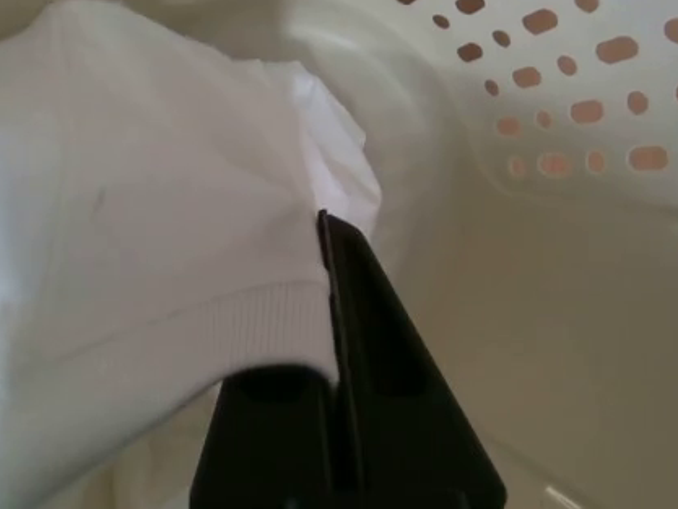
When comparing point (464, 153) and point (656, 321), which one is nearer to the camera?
point (656, 321)

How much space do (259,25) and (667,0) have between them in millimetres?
267

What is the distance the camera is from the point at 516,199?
41.2 cm

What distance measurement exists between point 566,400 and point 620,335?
50 millimetres

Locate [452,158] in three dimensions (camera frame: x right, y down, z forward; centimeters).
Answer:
(9.0, -7.7, 43.9)

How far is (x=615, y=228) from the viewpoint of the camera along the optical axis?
35.5cm

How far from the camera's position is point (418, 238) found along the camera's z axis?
0.448 metres

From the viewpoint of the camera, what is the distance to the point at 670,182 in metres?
0.326

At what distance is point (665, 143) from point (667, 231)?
5.1 centimetres

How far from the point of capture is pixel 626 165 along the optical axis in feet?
1.126

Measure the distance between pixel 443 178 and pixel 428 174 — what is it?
0.039ft

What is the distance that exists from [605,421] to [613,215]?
12.9 centimetres

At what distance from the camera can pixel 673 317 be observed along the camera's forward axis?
316mm

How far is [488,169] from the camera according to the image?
16.74 inches

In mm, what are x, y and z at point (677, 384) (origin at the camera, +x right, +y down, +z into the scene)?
(181, 70, 305)

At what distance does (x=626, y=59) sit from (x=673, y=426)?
0.202 meters

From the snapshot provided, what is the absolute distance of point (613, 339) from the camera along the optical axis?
336mm

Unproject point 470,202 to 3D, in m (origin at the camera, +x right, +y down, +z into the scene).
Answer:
(0.104, -0.042, 0.436)

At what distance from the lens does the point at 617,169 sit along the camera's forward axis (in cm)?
34.9
